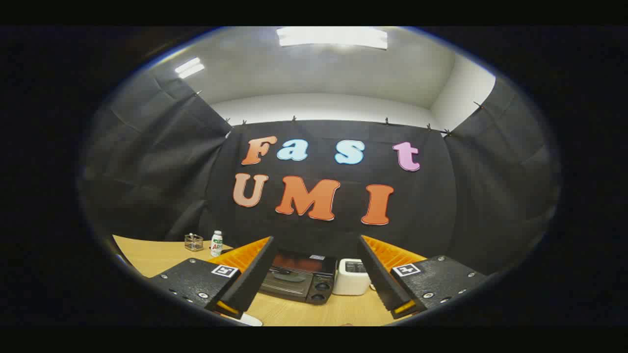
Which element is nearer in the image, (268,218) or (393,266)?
(393,266)

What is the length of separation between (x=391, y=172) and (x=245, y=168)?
94.8 cm

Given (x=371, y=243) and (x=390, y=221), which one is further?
(x=390, y=221)

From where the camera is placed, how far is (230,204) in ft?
3.17

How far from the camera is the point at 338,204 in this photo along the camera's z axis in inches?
32.84

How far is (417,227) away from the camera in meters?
0.72

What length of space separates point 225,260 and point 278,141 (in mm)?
1054

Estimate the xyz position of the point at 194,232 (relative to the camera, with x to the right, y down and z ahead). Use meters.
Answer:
(-0.958, 0.464, 0.856)

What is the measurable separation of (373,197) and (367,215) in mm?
118

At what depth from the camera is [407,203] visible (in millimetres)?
781

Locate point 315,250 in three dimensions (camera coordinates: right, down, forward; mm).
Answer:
(-15, 435, 763)

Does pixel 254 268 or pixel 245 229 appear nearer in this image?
pixel 254 268

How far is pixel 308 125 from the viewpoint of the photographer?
1061 millimetres

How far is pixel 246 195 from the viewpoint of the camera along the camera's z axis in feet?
3.11

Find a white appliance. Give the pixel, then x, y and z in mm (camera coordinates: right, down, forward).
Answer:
[351, 278], at (100, 344, 381)

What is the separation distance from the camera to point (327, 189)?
87.1 centimetres

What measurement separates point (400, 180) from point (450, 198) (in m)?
0.41

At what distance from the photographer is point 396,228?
74.3 centimetres
